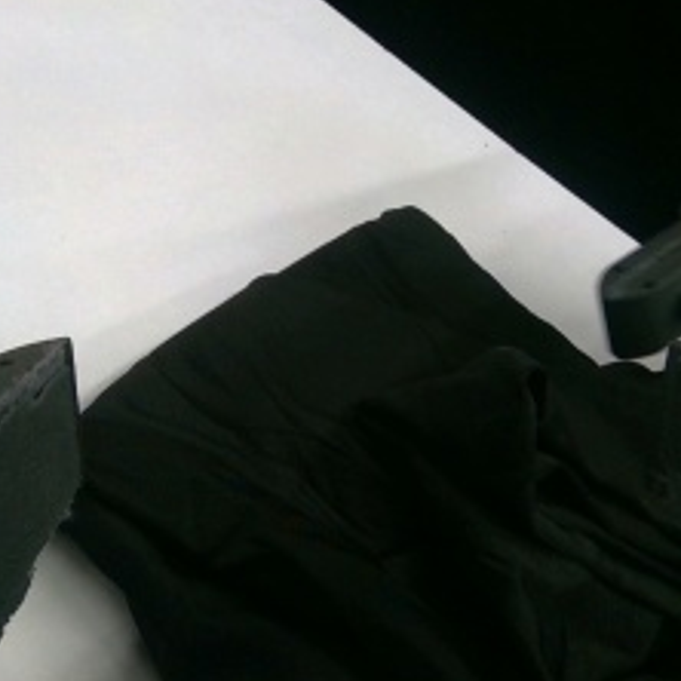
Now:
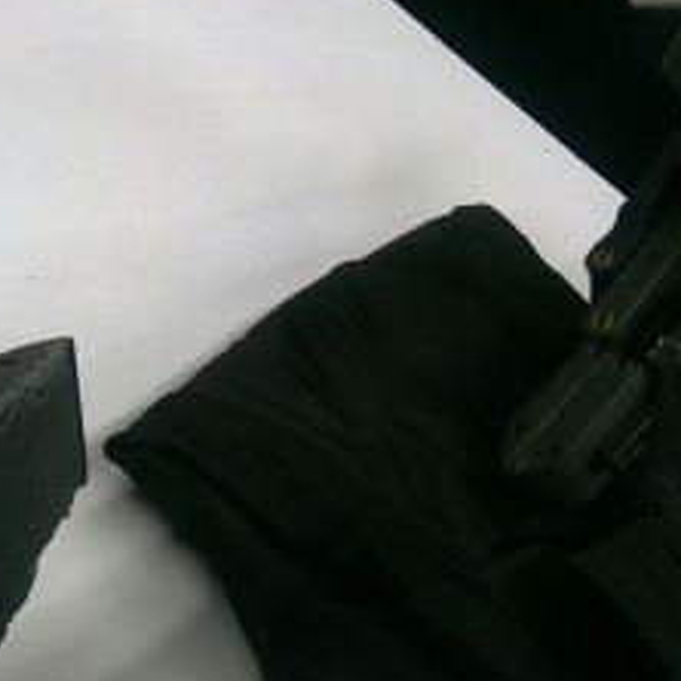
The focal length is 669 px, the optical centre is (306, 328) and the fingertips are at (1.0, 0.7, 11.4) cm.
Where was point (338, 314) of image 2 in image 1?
[249, 327]
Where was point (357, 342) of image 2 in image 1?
[272, 356]
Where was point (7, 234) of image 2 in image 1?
out of view
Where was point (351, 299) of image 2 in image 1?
[264, 311]
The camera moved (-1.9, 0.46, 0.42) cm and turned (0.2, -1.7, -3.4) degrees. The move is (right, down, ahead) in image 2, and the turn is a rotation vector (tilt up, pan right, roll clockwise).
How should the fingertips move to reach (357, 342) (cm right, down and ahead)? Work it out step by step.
Same point in image 1: (272, 356)
Lens distortion: small
Corrected for the turn = (272, 356) rotated by (-0.2, 1.7, 3.4) degrees = (290, 357)
Shift in x = 290 - 357 = -67 px
Pixels from centre = 290 - 306 = -16 px
Depth = (focal length * move right - pixels from centre * move ahead) / shift = (669 * (-1.9) - (-16) * 0.42) / (-67) = (-1271.1 - (-6.72)) / (-67) = -1264.38 / (-67) = 18.9 cm
Right of the camera = (x - centre x) * depth / focal length = (357 - 306) * 18.9 / 669 = 1.4 cm
Down from the camera = (y - centre y) * depth / focal length = (342 - 328) * 18.9 / 669 = 0.4 cm
Offset = (right, down, depth) - fingertips = (1.4, 0.4, 18.9) - (1.0, 0.7, 11.4) = (0.4, -0.3, 7.5) cm
Would closing now pinch that exact spot? no
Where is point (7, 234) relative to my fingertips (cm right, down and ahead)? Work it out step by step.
Same point in image 1: out of view, so can't triangulate
Depth ~ 17.2 cm
Right of the camera = (x - centre x) * depth / focal length = (7 - 306) * 17.2 / 669 = -7.7 cm
Down from the camera = (y - centre y) * depth / focal length = (234 - 328) * 17.2 / 669 = -2.4 cm
Offset = (right, down, depth) - fingertips = (-7.7, -2.4, 17.2) - (1.0, 0.7, 11.4) = (-8.7, -3.1, 5.8) cm
Would closing now pinch that exact spot? no
